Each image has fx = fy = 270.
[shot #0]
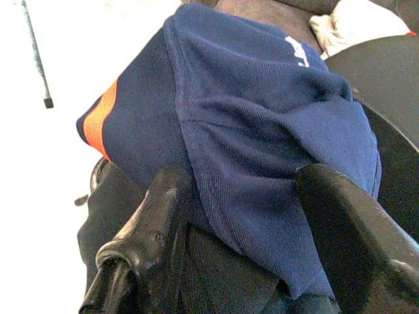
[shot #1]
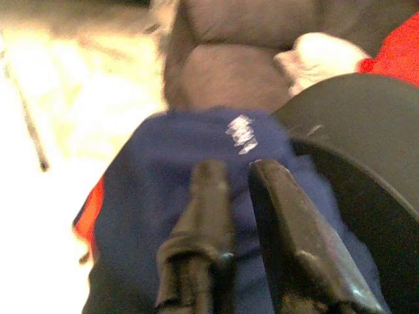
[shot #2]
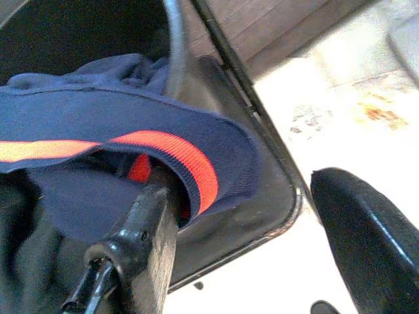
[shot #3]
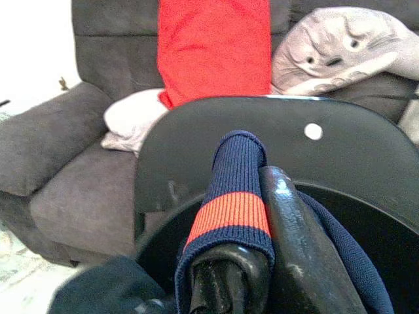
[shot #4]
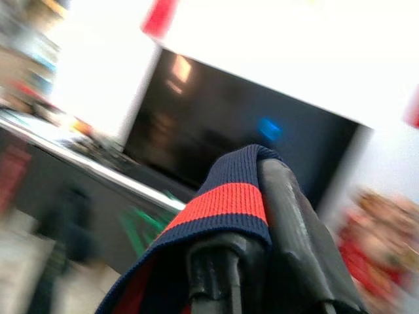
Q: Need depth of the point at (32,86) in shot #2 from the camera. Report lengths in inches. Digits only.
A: 8.0
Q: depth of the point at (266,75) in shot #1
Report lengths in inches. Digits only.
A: 31.7
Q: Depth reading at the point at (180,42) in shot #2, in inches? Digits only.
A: 6.6
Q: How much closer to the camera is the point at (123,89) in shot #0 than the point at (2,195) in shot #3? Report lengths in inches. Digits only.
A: 23.1
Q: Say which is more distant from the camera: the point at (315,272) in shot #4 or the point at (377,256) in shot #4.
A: point at (377,256) in shot #4
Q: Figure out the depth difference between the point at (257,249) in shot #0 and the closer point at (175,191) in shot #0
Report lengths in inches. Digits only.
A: 1.0
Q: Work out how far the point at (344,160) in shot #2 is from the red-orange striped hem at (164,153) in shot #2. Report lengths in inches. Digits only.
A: 27.9
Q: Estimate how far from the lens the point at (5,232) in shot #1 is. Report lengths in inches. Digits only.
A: 29.1
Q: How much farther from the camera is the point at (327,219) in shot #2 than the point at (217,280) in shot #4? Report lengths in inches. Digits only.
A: 1.0
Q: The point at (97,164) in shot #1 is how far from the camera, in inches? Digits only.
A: 35.2
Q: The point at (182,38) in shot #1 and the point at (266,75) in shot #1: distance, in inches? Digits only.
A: 12.2
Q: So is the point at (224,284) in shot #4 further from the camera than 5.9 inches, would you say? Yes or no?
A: No
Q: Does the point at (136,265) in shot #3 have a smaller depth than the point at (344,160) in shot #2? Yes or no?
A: Yes
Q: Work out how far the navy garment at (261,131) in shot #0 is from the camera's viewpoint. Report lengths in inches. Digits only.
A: 4.7
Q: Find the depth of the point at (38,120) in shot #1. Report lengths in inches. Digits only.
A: 36.5
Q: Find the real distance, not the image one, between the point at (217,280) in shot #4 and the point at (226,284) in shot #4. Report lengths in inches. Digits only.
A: 0.1
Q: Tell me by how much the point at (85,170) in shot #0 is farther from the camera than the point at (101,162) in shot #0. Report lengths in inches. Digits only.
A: 13.4
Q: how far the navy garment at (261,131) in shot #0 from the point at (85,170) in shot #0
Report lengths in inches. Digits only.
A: 29.5
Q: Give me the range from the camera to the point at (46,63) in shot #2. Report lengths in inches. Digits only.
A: 13.4
